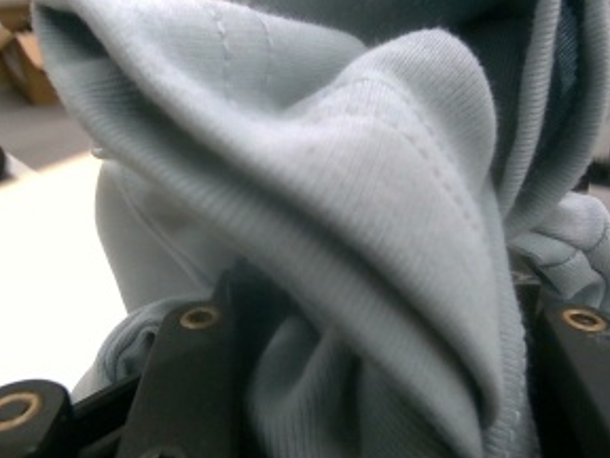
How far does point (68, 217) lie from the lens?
1.203 feet

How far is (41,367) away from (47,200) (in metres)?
0.174

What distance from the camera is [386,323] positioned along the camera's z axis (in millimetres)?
59

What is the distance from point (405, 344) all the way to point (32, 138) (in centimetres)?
205.5

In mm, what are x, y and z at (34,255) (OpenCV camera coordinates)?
(-191, 19, 328)

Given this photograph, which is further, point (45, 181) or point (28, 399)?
point (45, 181)

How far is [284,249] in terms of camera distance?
0.196ft

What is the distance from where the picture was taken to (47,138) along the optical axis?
1.795 m

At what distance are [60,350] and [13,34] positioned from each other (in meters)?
2.103

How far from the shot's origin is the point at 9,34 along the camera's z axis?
1.873 meters

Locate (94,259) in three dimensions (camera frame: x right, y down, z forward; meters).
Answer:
(-0.149, 0.022, 0.329)

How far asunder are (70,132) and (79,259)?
1758mm

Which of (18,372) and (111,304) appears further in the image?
(111,304)

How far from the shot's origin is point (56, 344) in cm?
26.9

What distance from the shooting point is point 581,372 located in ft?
0.203

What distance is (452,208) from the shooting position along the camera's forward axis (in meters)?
0.063

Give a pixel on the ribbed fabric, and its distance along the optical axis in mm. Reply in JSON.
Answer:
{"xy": [363, 187], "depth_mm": 58}
